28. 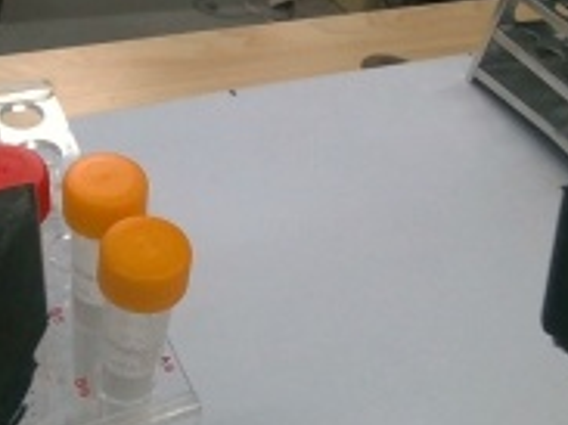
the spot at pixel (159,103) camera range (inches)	15.3
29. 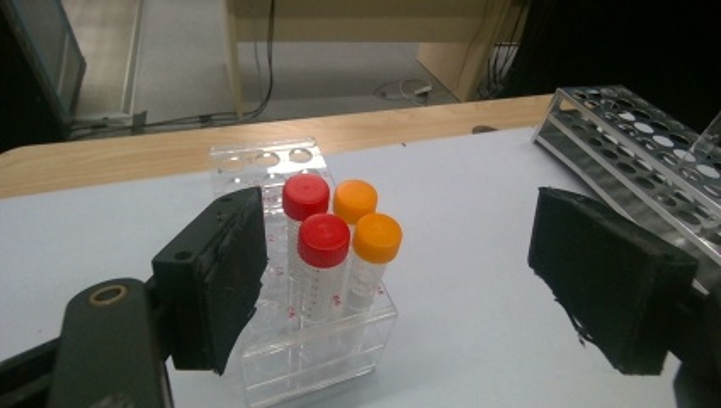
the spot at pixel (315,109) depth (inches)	67.8
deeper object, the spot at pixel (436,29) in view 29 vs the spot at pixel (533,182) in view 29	spot at pixel (436,29) in view 29
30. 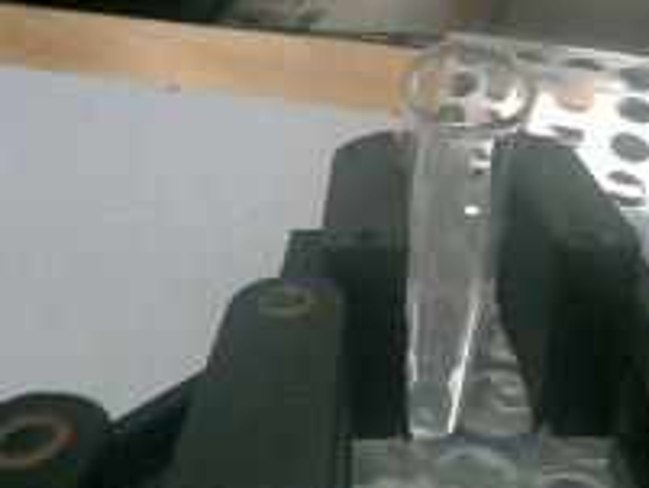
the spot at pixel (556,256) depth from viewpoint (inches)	3.0
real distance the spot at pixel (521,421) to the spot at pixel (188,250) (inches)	7.8
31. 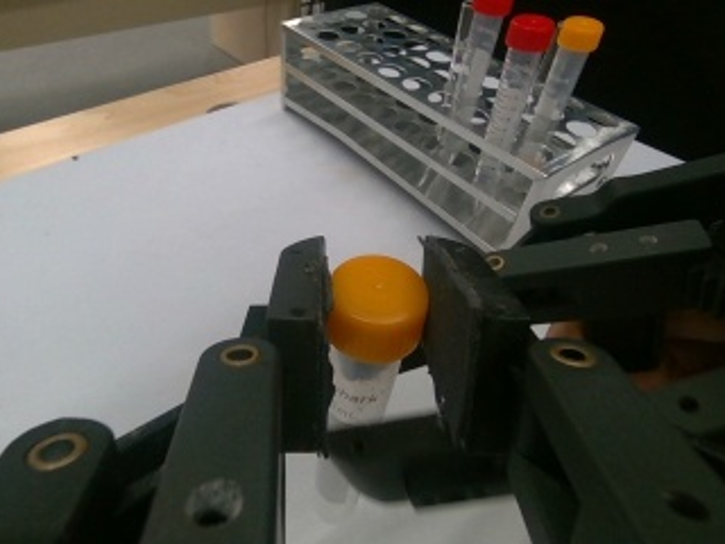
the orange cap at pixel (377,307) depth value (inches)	3.3
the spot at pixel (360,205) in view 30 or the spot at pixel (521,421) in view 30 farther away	spot at pixel (521,421) in view 30
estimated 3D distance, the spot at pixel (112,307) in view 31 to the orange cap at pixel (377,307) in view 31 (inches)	8.6
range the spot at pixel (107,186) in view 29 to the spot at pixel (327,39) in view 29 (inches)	51.8
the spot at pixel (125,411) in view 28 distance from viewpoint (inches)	6.8
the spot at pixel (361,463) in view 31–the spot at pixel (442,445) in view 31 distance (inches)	0.7
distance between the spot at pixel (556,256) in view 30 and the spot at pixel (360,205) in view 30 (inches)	0.9
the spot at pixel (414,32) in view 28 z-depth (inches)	22.2
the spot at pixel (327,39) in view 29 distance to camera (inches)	57.7
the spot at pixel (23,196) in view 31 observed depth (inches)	12.0
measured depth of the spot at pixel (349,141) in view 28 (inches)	15.8
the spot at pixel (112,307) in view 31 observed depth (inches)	10.0
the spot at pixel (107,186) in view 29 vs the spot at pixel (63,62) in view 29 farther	spot at pixel (63,62) in view 29
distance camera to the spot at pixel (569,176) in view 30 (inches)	3.5
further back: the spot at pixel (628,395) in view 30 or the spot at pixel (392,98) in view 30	spot at pixel (392,98) in view 30
